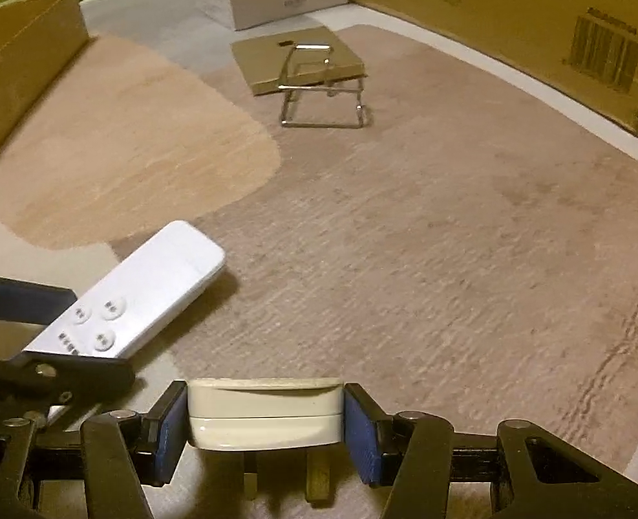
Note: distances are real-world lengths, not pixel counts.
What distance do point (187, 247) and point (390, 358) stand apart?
0.331 ft

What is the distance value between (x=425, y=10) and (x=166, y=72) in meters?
0.242

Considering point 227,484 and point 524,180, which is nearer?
point 227,484

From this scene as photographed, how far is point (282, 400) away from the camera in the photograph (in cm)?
12.4

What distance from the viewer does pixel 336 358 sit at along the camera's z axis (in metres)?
0.197

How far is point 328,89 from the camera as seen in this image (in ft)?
1.092

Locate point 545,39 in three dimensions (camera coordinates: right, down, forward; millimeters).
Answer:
(182, -173, 325)

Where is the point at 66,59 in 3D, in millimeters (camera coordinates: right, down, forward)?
(-239, -198, 395)

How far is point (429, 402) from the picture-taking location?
0.599 feet

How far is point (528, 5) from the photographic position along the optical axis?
318 millimetres

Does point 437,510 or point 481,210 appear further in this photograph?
point 481,210

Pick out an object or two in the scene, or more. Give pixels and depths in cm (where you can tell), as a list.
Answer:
- wire stand (322, 92)
- cream plug (265, 414): 12.2 cm
- beige rug (429, 244): 23.7 cm

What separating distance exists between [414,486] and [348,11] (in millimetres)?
473

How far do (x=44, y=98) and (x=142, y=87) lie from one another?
0.322ft

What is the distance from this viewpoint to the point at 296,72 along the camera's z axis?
0.332 metres

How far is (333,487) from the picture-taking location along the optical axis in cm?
15.8

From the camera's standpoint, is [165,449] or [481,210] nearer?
[165,449]

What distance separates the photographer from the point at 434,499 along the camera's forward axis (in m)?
0.066
